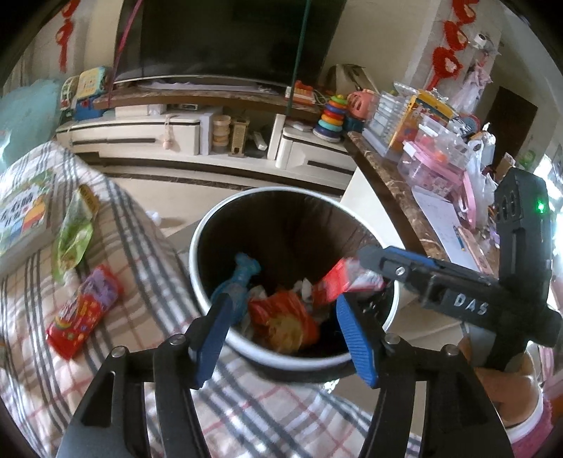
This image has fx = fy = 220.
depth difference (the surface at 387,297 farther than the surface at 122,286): 1.7 inches.
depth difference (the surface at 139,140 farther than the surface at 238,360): 28.4 inches.
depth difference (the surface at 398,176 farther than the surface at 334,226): 10.9 inches.
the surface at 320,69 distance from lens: 33.2 inches.
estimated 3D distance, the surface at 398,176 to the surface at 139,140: 46.0 inches.
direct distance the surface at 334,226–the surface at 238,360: 7.9 inches.
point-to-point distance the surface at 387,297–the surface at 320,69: 44.3 inches.
